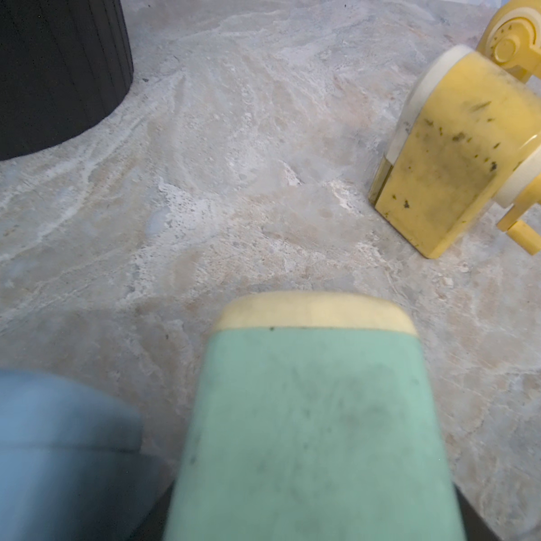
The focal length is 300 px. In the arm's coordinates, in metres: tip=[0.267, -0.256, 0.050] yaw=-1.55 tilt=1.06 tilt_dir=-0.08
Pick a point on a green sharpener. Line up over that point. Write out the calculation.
Green sharpener: pixel (306, 421)
Going straight down, the gripper lands at: (311, 446)
Error right in the image: about -0.008 m
Error up in the image: about 0.000 m
Image right, in the arm's axes = (cos(yaw), sin(yaw)) = (cos(-1.55), sin(-1.55)) = (0.021, -1.000)
Image up, in the arm's axes = (-sin(yaw), cos(yaw)) = (1.000, 0.021)
Move = error right * image right + error up * image up = -0.008 * (0.021, -1.000) + 0.000 * (1.000, 0.021) = (0.000, 0.008) m
Target = tip + move = (0.267, -0.256) + (0.000, 0.008) = (0.267, -0.248) m
Distance to move = sqrt(0.000^2 + 0.008^2) = 0.008 m
Lined up before moving (within 0.02 m)? 0.008 < 0.02, so yes
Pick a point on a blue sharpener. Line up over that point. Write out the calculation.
Blue sharpener: pixel (2, 445)
Going straight down, the gripper lands at: (311, 446)
Error right in the image: about -0.063 m
Error up in the image: about -0.004 m
Image right, in the arm's axes = (cos(yaw), sin(yaw)) = (cos(-1.55), sin(-1.55)) = (0.021, -1.000)
Image up, in the arm's axes = (-sin(yaw), cos(yaw)) = (1.000, 0.021)
Move = error right * image right + error up * image up = -0.063 * (0.021, -1.000) + (-0.004) * (1.000, 0.021) = (-0.005, 0.063) m
Target = tip + move = (0.267, -0.256) + (-0.005, 0.063) = (0.262, -0.193) m
Distance to move = sqrt((-0.005)^2 + 0.063^2) = 0.063 m
Lined up before moving (within 0.02 m)? 0.063 >= 0.02, so no
